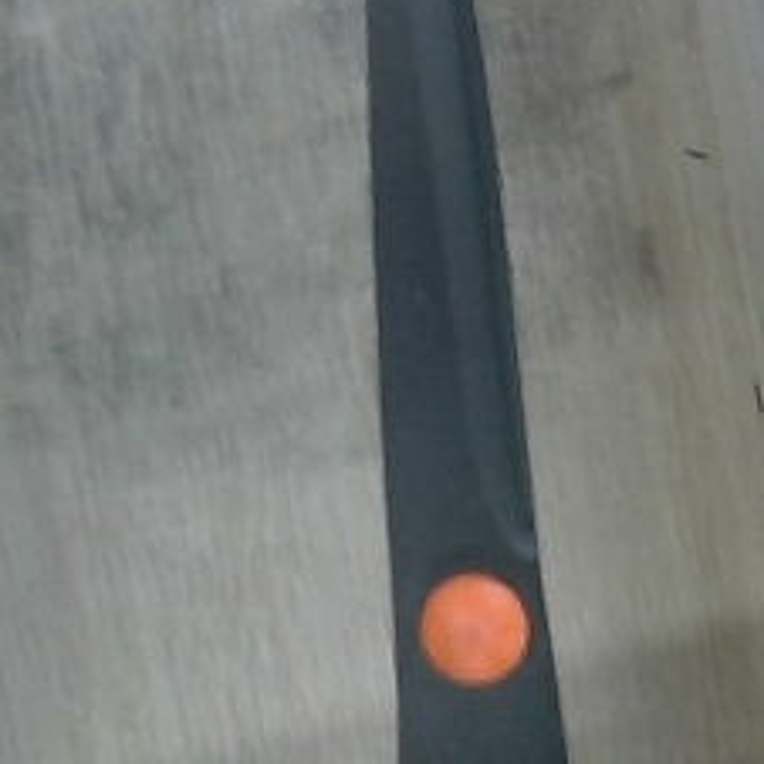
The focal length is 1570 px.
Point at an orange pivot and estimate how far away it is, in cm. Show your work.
Position in the image: (474, 627)
Edge pixels: (435, 589), (516, 670)
Apparent span = √((516 - 435)² + (670 - 589)²) = 115 px
Actual span ≈ 1.1 cm
Depth = focal length · actual span / apparent span = 1570 · 1.1 / 115 = 15.0 cm
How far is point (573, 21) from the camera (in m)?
0.26
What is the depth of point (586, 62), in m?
0.26
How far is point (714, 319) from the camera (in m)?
0.27
